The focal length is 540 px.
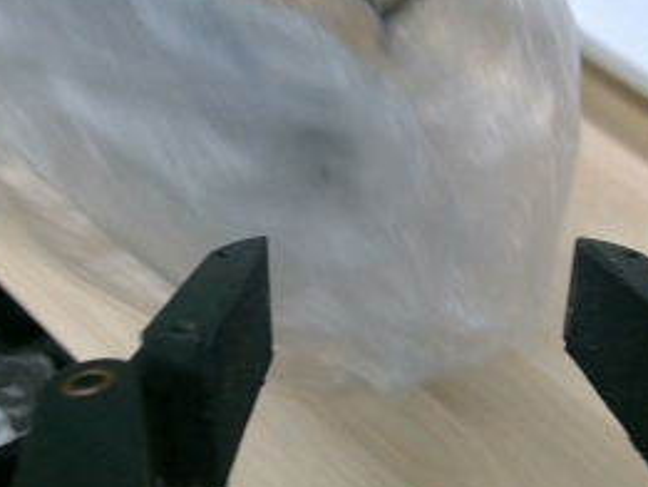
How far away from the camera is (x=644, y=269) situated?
8.2 centimetres

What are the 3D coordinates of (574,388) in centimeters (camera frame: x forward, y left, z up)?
(18.6, -9.0, -5.2)

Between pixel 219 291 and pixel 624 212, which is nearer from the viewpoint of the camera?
pixel 219 291

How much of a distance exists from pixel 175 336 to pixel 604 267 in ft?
0.220

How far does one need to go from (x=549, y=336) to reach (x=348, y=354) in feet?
0.245

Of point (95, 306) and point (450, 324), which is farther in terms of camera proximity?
point (95, 306)

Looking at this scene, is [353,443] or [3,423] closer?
[353,443]

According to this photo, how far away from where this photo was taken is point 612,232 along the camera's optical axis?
0.654ft

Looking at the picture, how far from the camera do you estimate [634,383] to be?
0.077m

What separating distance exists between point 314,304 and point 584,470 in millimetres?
111

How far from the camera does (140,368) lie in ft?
0.227

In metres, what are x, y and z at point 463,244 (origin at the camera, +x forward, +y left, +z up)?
(0.196, -0.052, 0.000)

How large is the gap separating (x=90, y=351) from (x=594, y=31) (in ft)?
0.810

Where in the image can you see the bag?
(321, 157)

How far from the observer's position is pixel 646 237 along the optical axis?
0.196 metres

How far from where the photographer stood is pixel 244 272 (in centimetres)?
8.7

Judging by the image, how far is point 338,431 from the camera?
19.5 centimetres

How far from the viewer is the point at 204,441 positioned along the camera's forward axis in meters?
0.069
